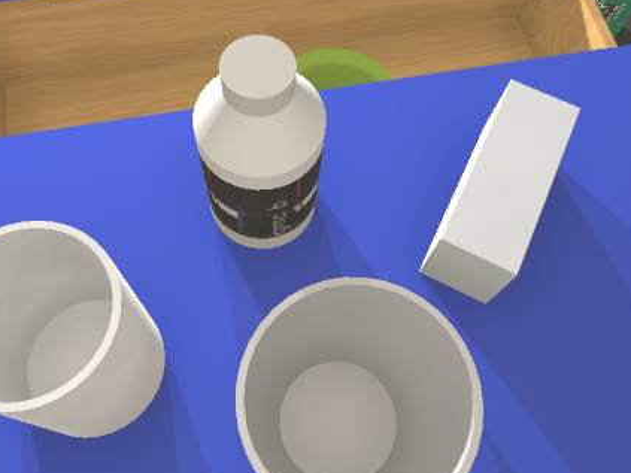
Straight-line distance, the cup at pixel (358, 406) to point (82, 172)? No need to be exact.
197 millimetres

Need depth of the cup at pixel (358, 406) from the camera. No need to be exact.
316 millimetres

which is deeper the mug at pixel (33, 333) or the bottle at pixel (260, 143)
The mug

